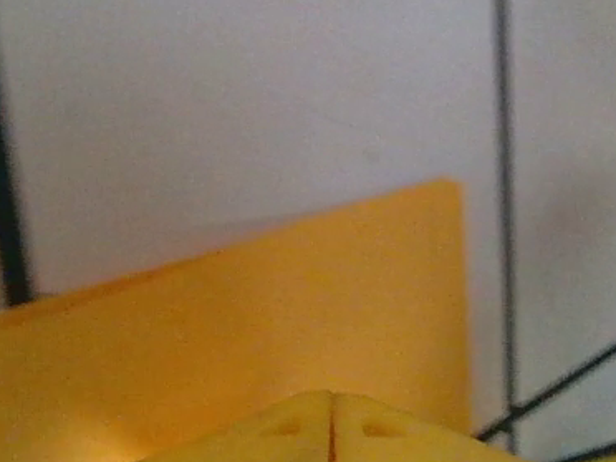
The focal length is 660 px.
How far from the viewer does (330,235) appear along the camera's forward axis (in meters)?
0.111

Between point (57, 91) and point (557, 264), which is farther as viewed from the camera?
point (557, 264)

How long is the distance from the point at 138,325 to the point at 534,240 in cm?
9.6

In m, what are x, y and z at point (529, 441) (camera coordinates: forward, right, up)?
(0.161, 0.054, -0.051)

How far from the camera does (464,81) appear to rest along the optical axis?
12.7 centimetres

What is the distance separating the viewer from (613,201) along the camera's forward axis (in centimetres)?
17.1

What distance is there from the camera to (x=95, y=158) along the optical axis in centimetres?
8.4

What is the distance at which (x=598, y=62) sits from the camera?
15.8 centimetres

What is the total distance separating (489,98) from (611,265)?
2.82 inches

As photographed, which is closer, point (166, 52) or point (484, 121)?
point (166, 52)

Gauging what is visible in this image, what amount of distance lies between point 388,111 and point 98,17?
0.175 ft

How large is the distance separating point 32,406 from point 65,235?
2.2 cm

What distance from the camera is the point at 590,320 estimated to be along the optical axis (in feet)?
0.564

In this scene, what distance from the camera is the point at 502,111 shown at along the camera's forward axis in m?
0.136

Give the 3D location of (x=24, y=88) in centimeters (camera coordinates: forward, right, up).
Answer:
(7.8, -3.4, 1.7)

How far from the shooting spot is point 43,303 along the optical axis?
83mm

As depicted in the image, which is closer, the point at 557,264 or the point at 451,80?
the point at 451,80

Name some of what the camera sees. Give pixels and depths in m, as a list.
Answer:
- sheet [207,330]: 0.099 m
